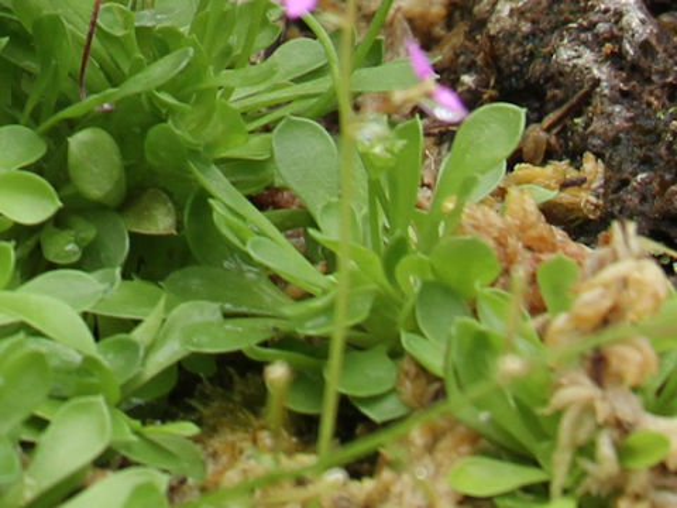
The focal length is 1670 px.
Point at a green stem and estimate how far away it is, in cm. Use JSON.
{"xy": [346, 216], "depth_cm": 15.7}
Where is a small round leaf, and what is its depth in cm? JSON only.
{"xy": [96, 167], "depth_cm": 20.5}
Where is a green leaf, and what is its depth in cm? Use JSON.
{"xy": [129, 86], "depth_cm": 20.3}
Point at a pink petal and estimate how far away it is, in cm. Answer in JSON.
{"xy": [419, 61], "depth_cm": 17.8}
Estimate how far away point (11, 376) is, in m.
0.17
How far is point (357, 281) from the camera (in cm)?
19.1
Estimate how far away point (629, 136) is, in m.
0.23
